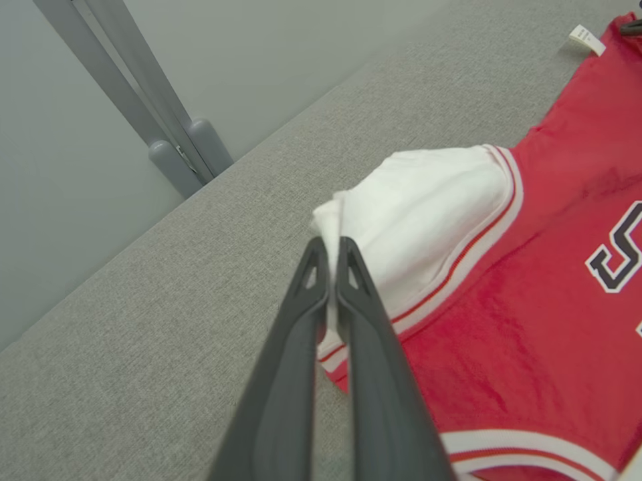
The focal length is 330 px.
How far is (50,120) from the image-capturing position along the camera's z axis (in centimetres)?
38.6

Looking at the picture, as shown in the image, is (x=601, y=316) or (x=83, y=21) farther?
(x=83, y=21)

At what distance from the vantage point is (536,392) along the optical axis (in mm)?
152

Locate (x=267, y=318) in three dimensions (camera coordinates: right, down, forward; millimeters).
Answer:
(-32, 46, 196)

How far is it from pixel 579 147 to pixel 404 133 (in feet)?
0.403

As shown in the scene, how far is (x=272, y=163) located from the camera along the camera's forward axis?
0.283 metres

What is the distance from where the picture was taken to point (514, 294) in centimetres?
17.9

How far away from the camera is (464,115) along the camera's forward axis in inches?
10.54

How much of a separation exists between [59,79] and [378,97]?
373 millimetres

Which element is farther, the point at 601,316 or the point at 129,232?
the point at 129,232

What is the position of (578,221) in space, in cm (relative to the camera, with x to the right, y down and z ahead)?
(15.7, -1.2, 19.5)

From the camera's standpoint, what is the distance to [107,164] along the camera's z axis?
1.528 ft

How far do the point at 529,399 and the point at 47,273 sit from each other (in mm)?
617

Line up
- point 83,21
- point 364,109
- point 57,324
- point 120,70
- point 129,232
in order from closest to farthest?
point 57,324, point 364,109, point 83,21, point 120,70, point 129,232

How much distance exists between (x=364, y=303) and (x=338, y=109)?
271mm

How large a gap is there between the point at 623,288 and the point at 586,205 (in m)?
0.054

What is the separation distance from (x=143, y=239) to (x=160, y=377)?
123 millimetres

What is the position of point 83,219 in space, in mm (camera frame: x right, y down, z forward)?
(-358, -32, 486)

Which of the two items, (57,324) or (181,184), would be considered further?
(181,184)

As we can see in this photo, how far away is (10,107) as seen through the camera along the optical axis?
35.1 cm

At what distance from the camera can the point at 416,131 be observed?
266 mm

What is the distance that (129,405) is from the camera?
18.2 cm

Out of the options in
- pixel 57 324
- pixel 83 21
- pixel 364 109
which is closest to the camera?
pixel 57 324
